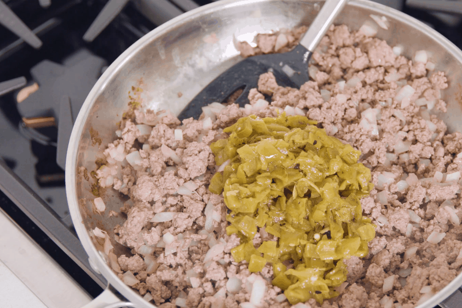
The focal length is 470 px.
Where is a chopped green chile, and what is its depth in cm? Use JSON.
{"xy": [294, 201], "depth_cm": 29.3}
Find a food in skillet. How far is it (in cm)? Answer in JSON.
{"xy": [253, 241], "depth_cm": 29.2}
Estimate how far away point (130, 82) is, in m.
0.328
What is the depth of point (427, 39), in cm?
32.6
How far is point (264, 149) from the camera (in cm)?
29.0
